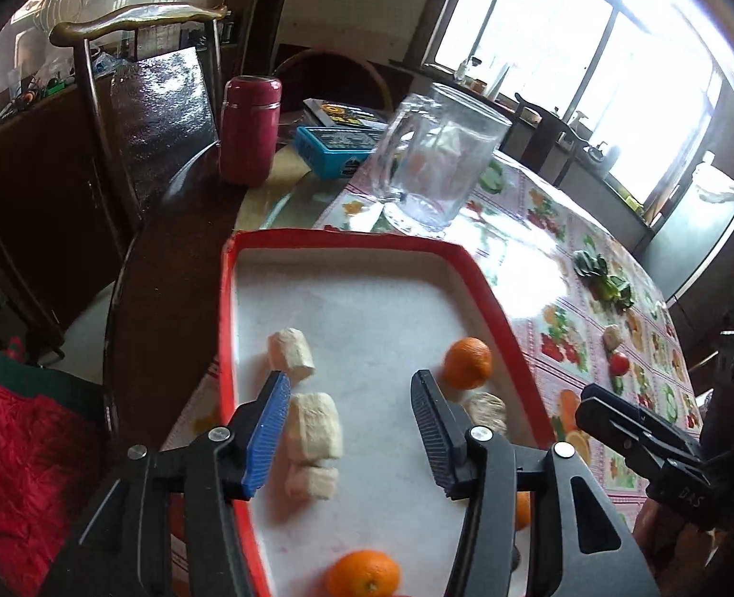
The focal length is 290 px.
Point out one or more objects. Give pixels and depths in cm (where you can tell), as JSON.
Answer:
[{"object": "blue box", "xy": [335, 147], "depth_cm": 31.0}, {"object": "chair", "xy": [140, 98], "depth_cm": 28.2}, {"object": "maroon flask", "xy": [250, 130], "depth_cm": 27.0}, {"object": "glass mug", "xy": [436, 160]}, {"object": "red cloth", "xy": [34, 446]}, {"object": "red tomato", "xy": [618, 364]}]

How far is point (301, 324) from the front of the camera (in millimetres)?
194

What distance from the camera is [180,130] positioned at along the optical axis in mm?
404

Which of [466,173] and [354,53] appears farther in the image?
[354,53]

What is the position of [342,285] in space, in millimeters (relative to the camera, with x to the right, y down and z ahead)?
(-18, -10, 225)

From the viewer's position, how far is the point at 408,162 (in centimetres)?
25.7

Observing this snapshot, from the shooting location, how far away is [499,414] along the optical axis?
0.549 ft

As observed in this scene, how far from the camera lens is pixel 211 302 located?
0.690 ft

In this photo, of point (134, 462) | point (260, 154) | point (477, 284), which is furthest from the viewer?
point (260, 154)

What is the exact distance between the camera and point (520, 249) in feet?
1.191

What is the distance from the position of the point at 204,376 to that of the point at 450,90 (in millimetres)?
312

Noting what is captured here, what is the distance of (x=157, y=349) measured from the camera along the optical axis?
17.4 cm

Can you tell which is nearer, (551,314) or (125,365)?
(125,365)

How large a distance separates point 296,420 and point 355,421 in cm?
4.4

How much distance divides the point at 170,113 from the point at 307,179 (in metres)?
0.342

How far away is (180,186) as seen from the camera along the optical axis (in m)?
0.297

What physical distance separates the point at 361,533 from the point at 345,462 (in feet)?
0.149

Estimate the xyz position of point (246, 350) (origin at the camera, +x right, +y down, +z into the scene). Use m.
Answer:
(-0.075, 0.032, 0.170)
